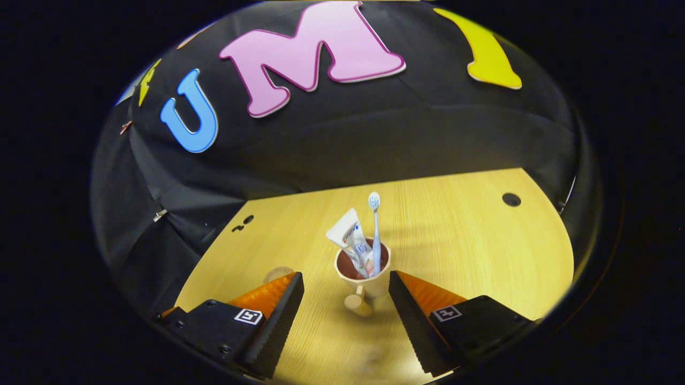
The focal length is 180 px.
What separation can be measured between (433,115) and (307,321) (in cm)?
52.2

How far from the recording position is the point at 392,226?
14.10 inches

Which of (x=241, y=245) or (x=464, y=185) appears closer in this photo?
(x=464, y=185)

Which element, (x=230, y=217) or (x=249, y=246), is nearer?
(x=249, y=246)

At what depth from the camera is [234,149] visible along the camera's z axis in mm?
432

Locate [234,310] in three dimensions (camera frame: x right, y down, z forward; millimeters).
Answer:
(-60, 72, 61)

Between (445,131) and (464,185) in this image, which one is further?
(464,185)

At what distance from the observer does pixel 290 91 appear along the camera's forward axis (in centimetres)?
28.6

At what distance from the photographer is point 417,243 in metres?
0.300

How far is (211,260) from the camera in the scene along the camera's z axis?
45.0 cm

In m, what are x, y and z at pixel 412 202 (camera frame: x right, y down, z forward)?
(0.172, 0.013, 0.395)

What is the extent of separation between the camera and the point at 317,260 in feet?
1.140

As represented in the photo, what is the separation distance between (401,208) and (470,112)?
0.318m

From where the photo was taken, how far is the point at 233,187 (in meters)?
0.611

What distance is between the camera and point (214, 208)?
683mm

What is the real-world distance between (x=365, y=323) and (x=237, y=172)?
2.003 ft

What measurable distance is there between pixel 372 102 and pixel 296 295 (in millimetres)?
370
